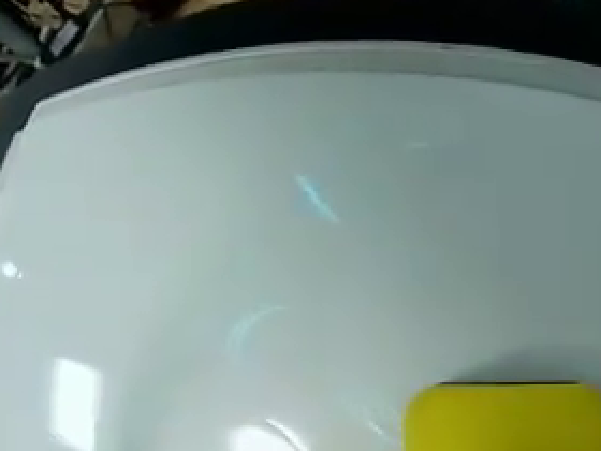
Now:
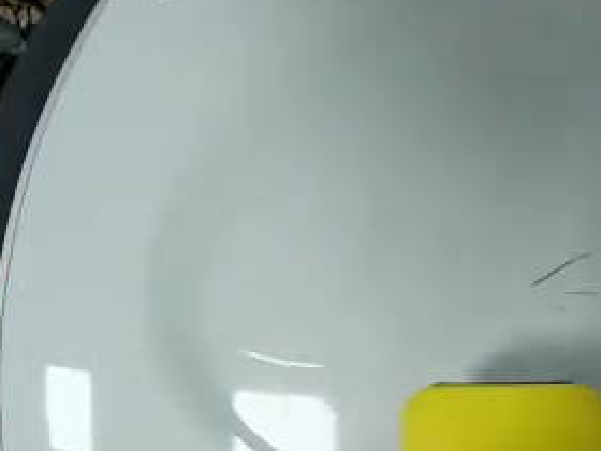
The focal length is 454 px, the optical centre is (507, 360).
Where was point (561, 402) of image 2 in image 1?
moved
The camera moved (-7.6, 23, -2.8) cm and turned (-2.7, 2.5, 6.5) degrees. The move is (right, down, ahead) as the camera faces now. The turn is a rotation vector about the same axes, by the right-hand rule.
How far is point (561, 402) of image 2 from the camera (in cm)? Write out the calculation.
Same point in image 1: it moved, so can't triangulate
Depth ≈ 10.4 cm
